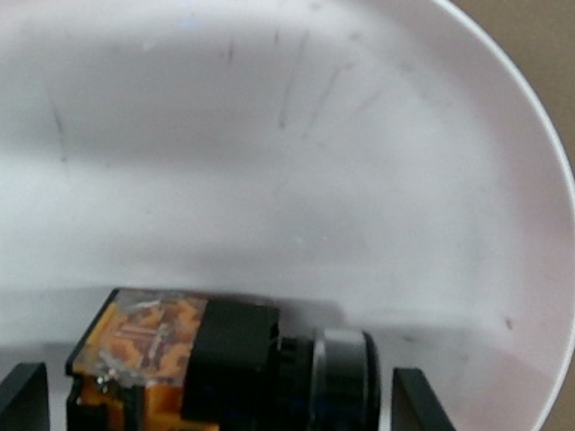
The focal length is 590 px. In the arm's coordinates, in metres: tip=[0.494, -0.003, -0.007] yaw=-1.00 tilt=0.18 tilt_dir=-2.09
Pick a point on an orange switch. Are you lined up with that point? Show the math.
Orange switch: pixel (215, 386)
Spot straight below the gripper: (225, 382)
Gap right in the picture: about -0.003 m
Gap up in the picture: about 0.025 m
Picture right, in the arm's axes = (cos(yaw), sin(yaw)) = (cos(-1.00), sin(-1.00)) = (0.540, -0.841)
Picture up, in the arm's axes = (-sin(yaw), cos(yaw)) = (0.841, 0.540)
Move = gap right * picture right + gap up * picture up = -0.003 * (0.540, -0.841) + 0.025 * (0.841, 0.540) = (0.019, 0.016) m
Target = tip + move = (0.494, -0.003) + (0.019, 0.016) = (0.513, 0.013) m
Distance to move = sqrt(0.019^2 + 0.016^2) = 0.025 m
Lined up (within 0.02 m)? 0.025 >= 0.02, so no
